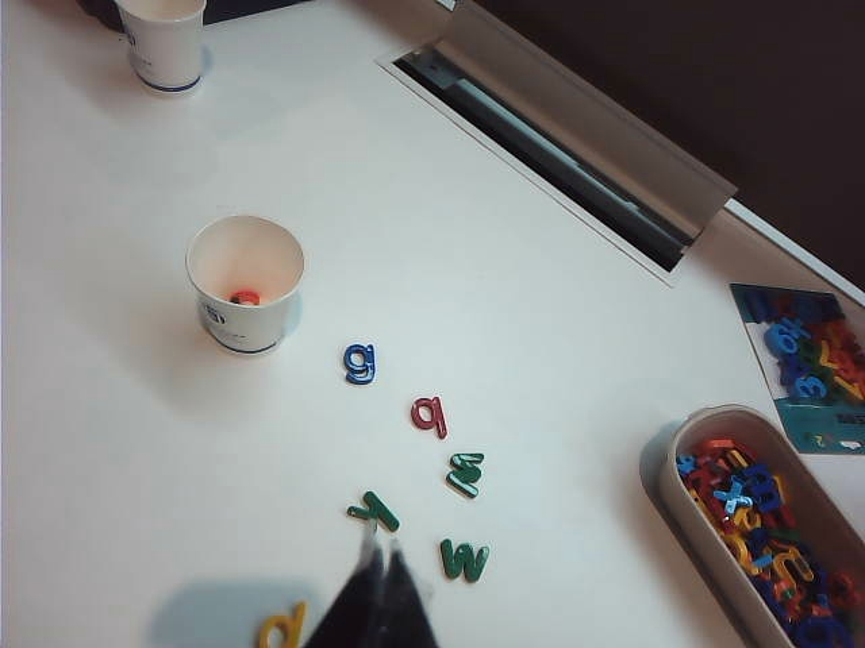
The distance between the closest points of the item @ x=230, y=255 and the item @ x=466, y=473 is 5.6 inches.
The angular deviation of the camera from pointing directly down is 35°.
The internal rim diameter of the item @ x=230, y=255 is 2.6 inches.
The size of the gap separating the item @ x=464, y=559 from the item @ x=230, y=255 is 6.7 inches.
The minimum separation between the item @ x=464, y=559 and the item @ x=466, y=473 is 1.3 inches.
